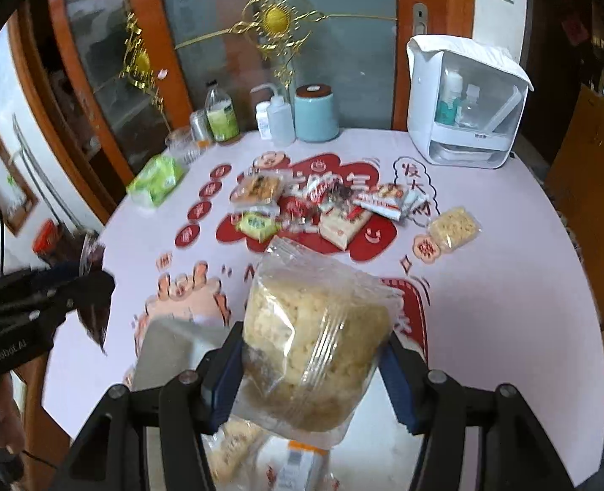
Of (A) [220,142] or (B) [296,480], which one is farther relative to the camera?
(A) [220,142]

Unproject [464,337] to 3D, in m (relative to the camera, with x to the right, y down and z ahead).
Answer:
(0.228, 0.127, 0.293)

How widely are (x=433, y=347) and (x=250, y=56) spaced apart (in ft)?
2.524

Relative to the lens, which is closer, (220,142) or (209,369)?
(209,369)

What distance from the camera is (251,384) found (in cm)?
9.9

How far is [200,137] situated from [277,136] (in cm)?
23.4

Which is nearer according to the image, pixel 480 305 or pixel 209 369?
pixel 209 369

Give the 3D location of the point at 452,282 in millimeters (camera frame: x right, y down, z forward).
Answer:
(234, 55, 349)

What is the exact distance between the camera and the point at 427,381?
69 millimetres

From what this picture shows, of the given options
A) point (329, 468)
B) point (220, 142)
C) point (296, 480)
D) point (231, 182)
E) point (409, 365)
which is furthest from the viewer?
point (220, 142)

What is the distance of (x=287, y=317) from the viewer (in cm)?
9.4

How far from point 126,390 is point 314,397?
0.241ft

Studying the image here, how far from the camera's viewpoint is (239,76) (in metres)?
0.604

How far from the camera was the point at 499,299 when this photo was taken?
315mm

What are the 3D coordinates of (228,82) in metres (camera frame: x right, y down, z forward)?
(-0.217, -0.476, 0.619)

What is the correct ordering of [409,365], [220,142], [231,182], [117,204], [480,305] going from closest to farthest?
[409,365] → [480,305] → [231,182] → [220,142] → [117,204]

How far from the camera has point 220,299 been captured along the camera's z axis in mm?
379

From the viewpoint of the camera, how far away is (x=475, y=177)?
0.493 metres

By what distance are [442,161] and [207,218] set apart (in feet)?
1.758

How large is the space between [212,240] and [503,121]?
0.678m

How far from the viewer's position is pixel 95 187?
1.013m

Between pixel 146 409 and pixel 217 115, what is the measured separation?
0.691 metres

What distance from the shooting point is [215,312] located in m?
0.367
